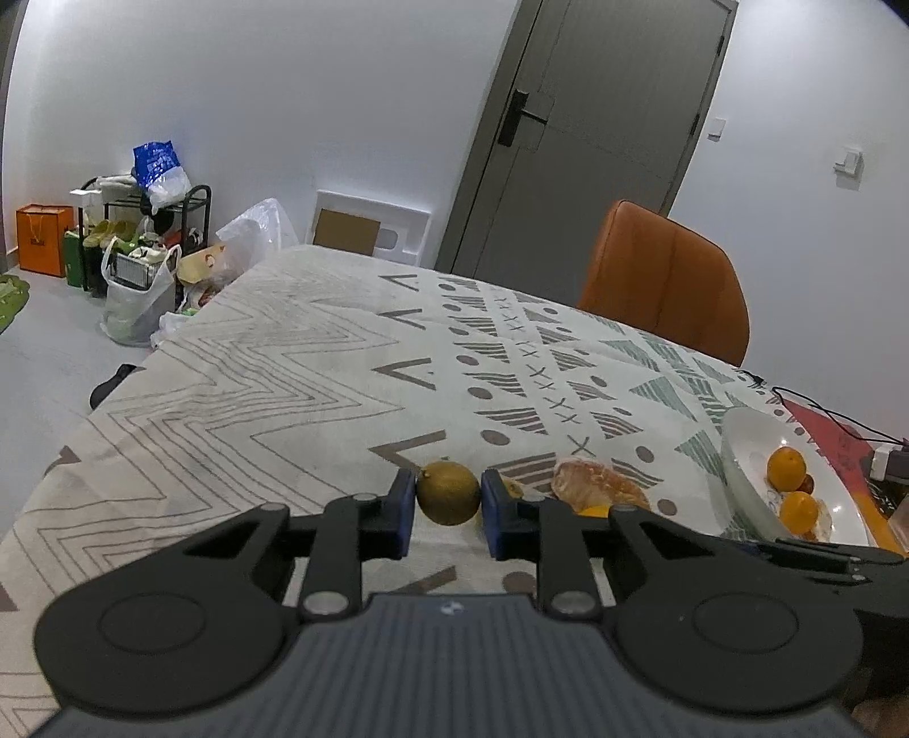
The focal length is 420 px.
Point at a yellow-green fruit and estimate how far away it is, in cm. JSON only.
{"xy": [446, 485], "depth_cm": 13.2}
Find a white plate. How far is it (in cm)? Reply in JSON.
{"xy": [753, 434], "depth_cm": 33.3}
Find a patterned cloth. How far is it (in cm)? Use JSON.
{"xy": [333, 370], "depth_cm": 27.3}
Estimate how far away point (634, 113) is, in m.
1.339
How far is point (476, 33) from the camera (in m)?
1.172
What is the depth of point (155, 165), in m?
1.183
